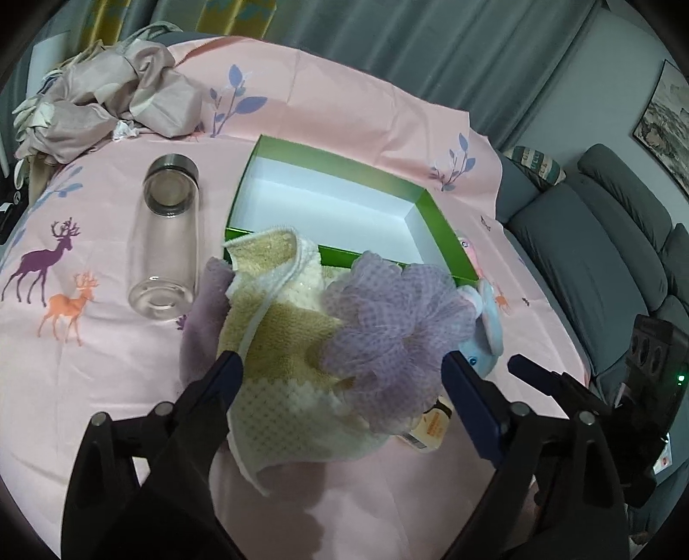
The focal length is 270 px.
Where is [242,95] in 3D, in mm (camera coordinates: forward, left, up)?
(383, 196, 355)

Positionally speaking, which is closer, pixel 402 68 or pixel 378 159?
pixel 378 159

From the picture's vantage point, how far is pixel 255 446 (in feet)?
0.415

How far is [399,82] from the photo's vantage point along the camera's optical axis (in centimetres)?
83.8

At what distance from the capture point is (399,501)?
0.150 meters

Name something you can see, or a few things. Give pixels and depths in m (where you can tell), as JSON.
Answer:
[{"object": "grey sofa", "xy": [581, 259]}, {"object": "open green box", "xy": [439, 224], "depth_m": 0.355}, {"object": "lilac mesh bath puff", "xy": [396, 323]}, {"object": "clear glass bottle", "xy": [166, 241]}, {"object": "small orange carton", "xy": [431, 427], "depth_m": 0.185}, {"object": "blue plush toy", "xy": [491, 328], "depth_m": 0.211}]

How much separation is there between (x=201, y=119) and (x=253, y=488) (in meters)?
0.571

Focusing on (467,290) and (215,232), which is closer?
(467,290)

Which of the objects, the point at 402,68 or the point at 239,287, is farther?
the point at 402,68

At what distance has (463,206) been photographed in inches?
26.63

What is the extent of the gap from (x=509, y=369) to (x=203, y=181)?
40.6 centimetres

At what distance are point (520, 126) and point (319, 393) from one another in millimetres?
1697

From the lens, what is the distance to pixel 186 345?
0.146 m

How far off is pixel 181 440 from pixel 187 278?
0.187 metres

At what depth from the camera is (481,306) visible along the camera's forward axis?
0.709 feet

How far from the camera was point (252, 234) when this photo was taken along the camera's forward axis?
0.175 m

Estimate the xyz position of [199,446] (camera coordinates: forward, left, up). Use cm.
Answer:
(6.2, 4.6, -5.2)

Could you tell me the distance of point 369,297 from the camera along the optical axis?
5.60 inches
